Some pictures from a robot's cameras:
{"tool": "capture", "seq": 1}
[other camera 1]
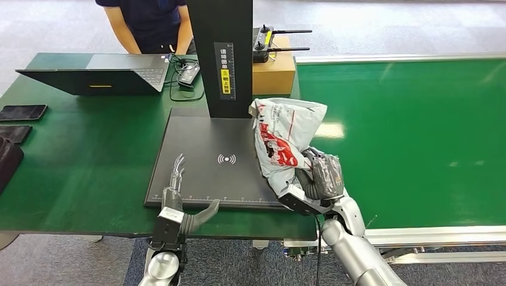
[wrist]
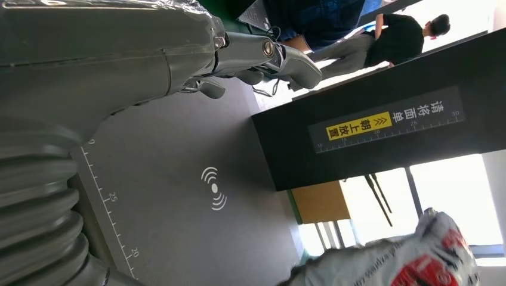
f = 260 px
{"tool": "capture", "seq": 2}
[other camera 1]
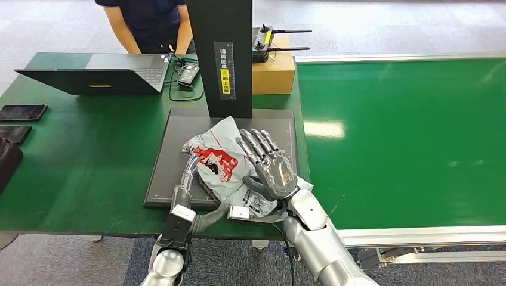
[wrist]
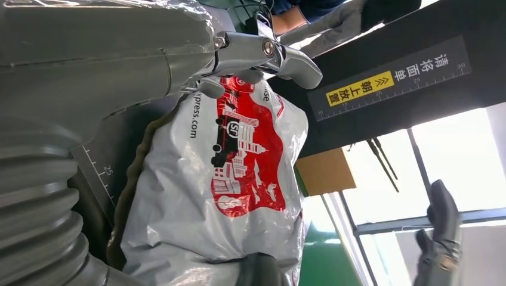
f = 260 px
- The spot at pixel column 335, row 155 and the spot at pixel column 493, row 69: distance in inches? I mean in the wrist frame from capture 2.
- 12.2 in
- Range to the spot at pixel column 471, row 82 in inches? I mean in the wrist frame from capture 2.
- 12.4 in
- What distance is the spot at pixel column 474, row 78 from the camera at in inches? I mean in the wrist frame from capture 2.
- 12.3 in
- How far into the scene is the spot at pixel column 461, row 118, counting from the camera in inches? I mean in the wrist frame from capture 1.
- 13.0 in
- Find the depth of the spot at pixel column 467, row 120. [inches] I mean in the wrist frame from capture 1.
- 12.9 in
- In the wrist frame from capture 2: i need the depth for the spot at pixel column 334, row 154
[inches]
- 22.6 in
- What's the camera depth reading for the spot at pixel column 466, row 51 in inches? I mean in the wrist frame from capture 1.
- 12.4 in
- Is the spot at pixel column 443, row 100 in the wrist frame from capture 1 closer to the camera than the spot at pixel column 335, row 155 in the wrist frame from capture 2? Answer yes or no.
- yes
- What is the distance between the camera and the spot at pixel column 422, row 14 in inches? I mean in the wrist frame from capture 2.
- 12.5 in
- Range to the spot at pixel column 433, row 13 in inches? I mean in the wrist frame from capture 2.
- 12.3 in
